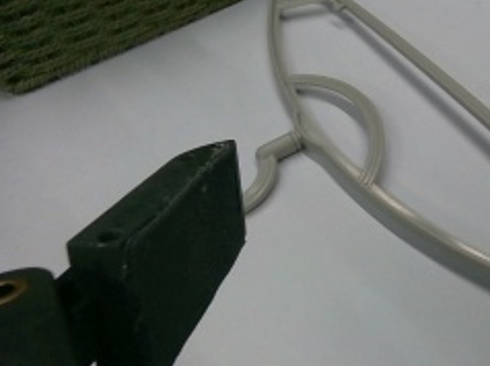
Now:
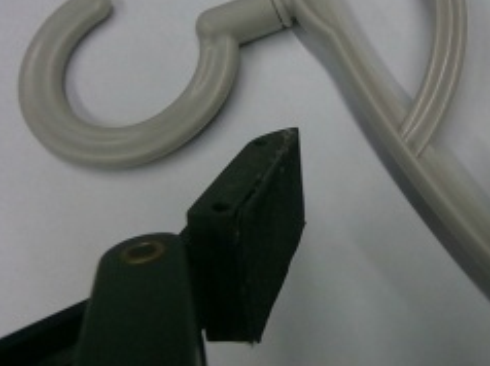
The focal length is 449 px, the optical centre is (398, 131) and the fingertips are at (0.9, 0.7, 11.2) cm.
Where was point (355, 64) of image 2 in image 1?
[334, 157]
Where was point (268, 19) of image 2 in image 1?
[290, 145]
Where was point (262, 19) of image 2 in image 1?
[287, 146]
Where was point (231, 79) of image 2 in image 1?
[274, 177]
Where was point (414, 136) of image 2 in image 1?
[366, 181]
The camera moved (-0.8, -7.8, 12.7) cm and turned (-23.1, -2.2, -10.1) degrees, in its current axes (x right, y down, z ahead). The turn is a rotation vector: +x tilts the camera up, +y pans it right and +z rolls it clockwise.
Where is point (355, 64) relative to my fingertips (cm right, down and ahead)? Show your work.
In image 1: (334, 157)
Lens distortion: small
Corrected for the turn = (334, 157) rotated by (23.1, 2.2, 10.1) degrees = (361, -40)
Shift in y = -40 − 64 = -104 px
Pixels from centre = -40 − 131 = -171 px
Depth = (focal length × move down − pixels from centre × move ahead) ÷ shift = (449 × (-7.8) − (-171) × 12.7) ÷ (-104) = (-3502.2 − (-2171.7)) ÷ (-104) = -1330.5 ÷ (-104) = 12.8 cm
Right of the camera = (x − centre x) × depth ÷ focal length = (355 − 398) × 12.8 ÷ 449 = -1.2 cm
Down from the camera = (y − centre y) × depth ÷ focal length = (64 − 131) × 12.8 ÷ 449 = -1.9 cm
From the fingertips = (right, down, depth) − fingertips = (-1.2, -1.9, 12.8) − (0.9, 0.7, 11.2) = (-2.1, -2.6, 1.6) cm
Between the fingers? no
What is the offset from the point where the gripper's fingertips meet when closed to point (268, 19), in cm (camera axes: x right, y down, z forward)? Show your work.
In image 1: (290, 145)
Lens distortion: small
Corrected for the turn = (290, 145) rotated by (23.1, 2.2, 10.1) degrees = (316, -62)
Shift in y = -62 − 19 = -81 px
Pixels from centre = -62 − 131 = -193 px
Depth = (focal length × move down − pixels from centre × move ahead) ÷ shift = (449 × (-7.8) − (-193) × 12.7) ÷ (-81) = (-3502.2 − (-2451.1)) ÷ (-81) = -1051.1 ÷ (-81) = 13.0 cm
Right of the camera = (x − centre x) × depth ÷ focal length = (268 − 398) × 13.0 ÷ 449 = -3.8 cm
Down from the camera = (y − centre y) × depth ÷ focal length = (19 − 131) × 13.0 ÷ 449 = -3.2 cm
From the fingertips = (right, down, depth) − fingertips = (-3.8, -3.2, 13.0) − (0.9, 0.7, 11.2) = (-4.7, -3.9, 1.8) cm
Between the fingers? no
